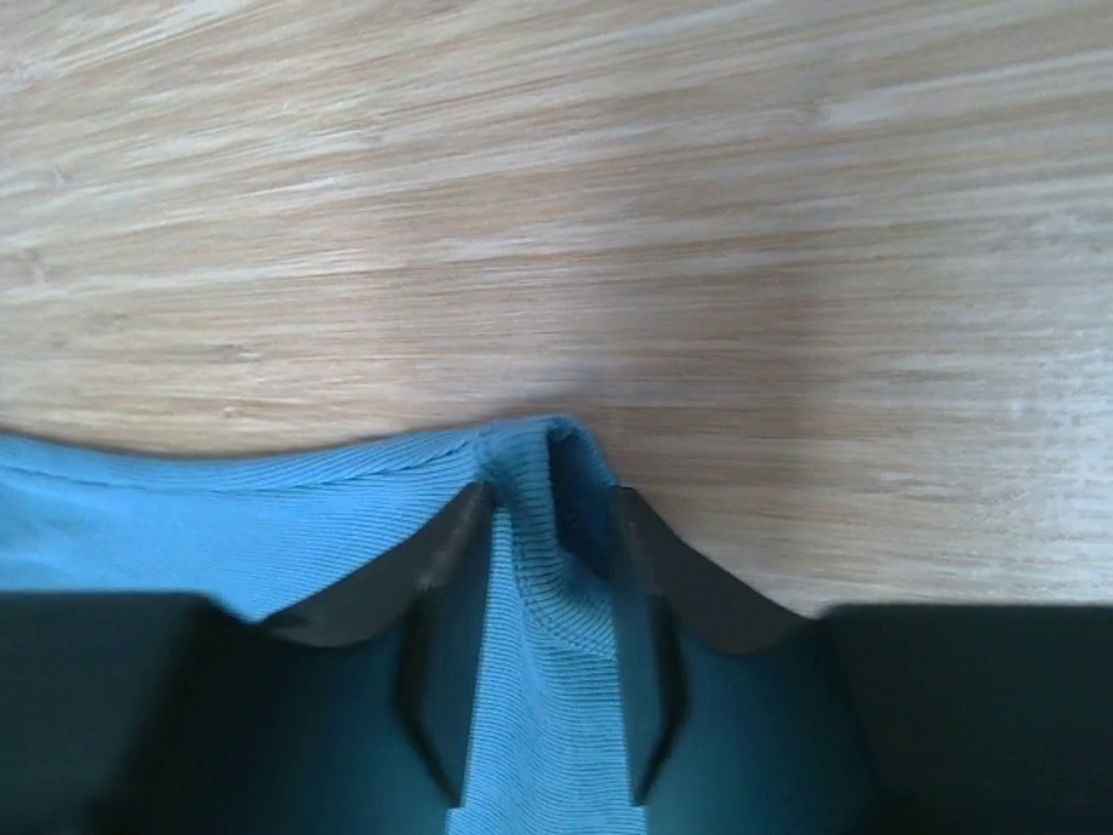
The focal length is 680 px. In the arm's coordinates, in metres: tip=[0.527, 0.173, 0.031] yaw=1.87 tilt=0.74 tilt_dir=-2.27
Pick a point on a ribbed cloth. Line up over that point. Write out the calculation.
Ribbed cloth: at (253, 534)
Spot straight below the gripper: (546, 498)
Error right in the picture ≈ -0.104 m
Error up in the picture ≈ -0.034 m
Picture right, in the arm's axes = (cos(yaw), sin(yaw)) = (cos(1.87), sin(1.87)) = (-0.295, 0.956)
Picture up, in the arm's axes = (-sin(yaw), cos(yaw)) = (-0.956, -0.295)
Move = error right × picture right + error up × picture up = -0.104 × (-0.295, 0.956) + (-0.034) × (-0.956, -0.295) = (0.063, -0.089) m
New position = tip + move = (0.527, 0.173) + (0.063, -0.089) = (0.590, 0.084) m
Distance to move = √(0.063² + (-0.089)²) = 0.109 m
Lined up before the move (within 0.02 m)? 0.109 ≥ 0.02, so no
